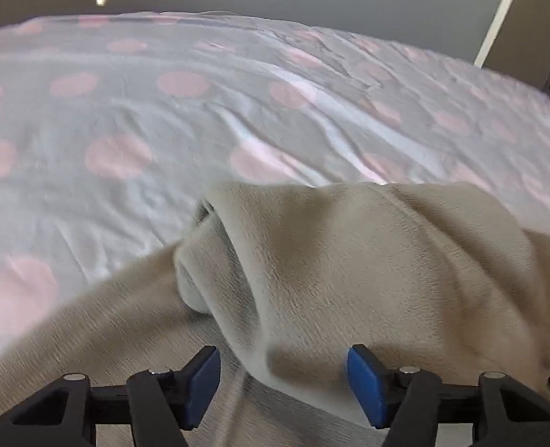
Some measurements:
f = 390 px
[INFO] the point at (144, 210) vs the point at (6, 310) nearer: the point at (6, 310)
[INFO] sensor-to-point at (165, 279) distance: 25.1 cm
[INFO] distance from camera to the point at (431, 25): 151.0 cm
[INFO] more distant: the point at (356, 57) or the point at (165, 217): the point at (356, 57)
